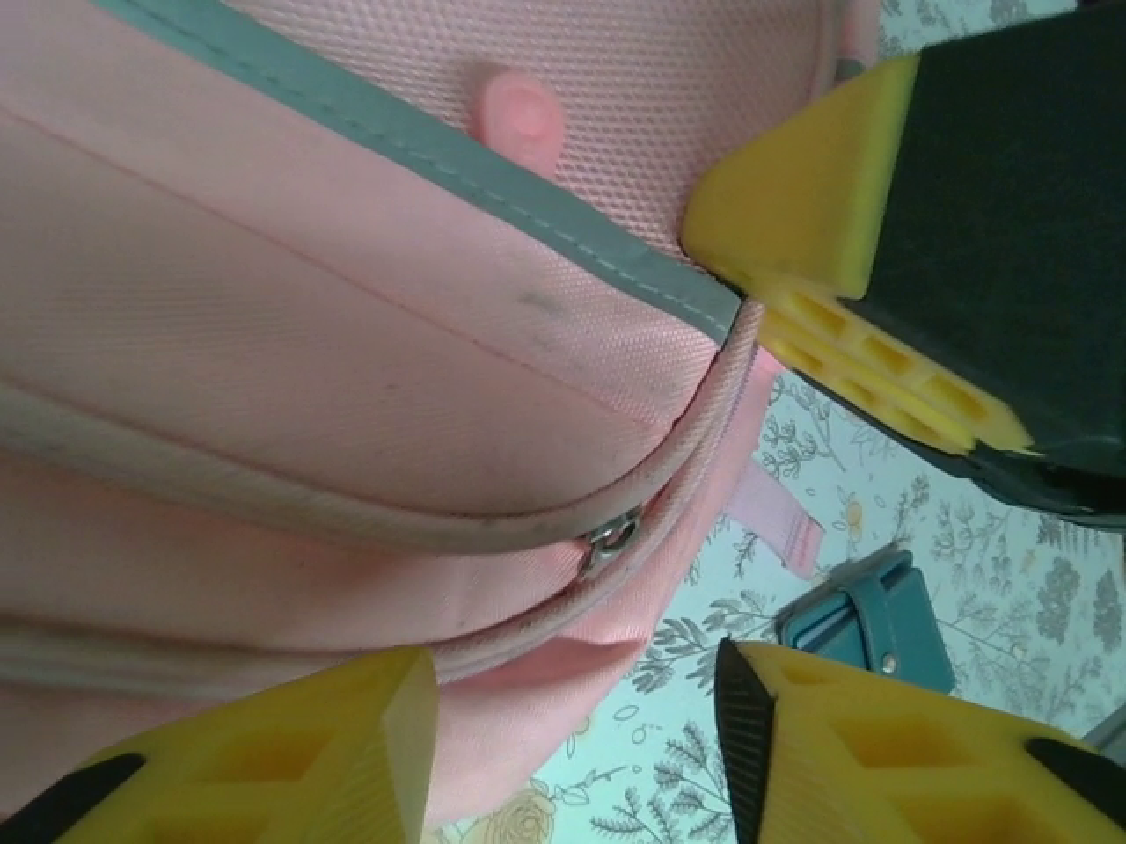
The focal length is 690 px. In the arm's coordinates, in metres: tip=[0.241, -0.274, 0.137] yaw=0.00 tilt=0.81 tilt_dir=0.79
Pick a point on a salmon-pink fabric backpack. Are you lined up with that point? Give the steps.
Salmon-pink fabric backpack: pixel (217, 426)
Where the gripper would land if lowered vertically: (480, 638)
Offset right in the image ~ -0.042 m
Offset up in the image ~ 0.035 m
Image right, in the arm's axes = (cos(yaw), sin(yaw)) = (cos(0.00), sin(0.00)) = (1.000, 0.000)
Image up, in the arm's axes = (-sin(yaw), cos(yaw)) = (0.000, 1.000)
Move = offset right * image right + offset up * image up = -0.042 * (1.000, 0.000) + 0.035 * (0.000, 1.000) = (-0.042, 0.035) m
Goal = tip + move = (0.241, -0.274) + (-0.042, 0.035) = (0.199, -0.239) m
Length of the move = sqrt((-0.042)**2 + 0.035**2) = 0.055 m
Lined up (within 0.02 m)? 0.055 >= 0.02, so no
